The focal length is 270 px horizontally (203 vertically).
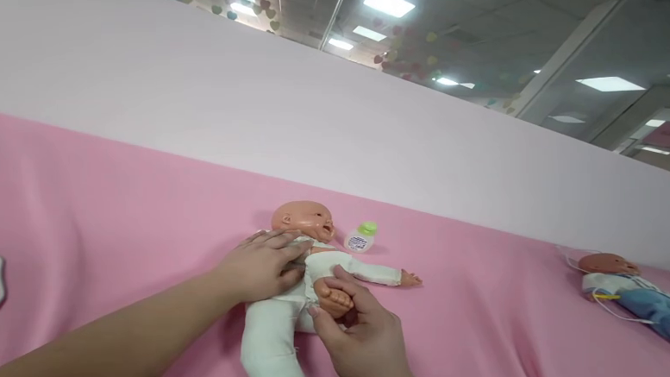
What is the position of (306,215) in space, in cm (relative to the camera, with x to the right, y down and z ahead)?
(-5.6, 6.8, 50.7)

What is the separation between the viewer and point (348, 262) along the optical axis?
0.367m

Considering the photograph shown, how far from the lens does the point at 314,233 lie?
1.577ft

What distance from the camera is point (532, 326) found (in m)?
0.553

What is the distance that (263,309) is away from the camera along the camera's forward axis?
1.005ft

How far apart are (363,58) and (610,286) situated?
19.806 ft

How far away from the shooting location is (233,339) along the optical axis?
12.04 inches

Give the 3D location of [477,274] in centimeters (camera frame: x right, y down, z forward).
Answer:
(34.1, 28.3, 69.3)

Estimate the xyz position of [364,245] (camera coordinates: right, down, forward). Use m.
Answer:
(0.062, 0.169, 0.603)

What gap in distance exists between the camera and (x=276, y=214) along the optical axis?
0.527 metres

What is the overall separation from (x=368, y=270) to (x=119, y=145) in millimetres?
811

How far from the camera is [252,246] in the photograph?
1.190 feet

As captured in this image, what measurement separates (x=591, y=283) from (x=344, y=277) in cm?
103.3

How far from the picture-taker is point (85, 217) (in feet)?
1.375

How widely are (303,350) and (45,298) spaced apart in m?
0.323

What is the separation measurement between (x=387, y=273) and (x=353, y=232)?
13.1 centimetres

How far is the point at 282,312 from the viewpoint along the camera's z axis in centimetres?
30.8
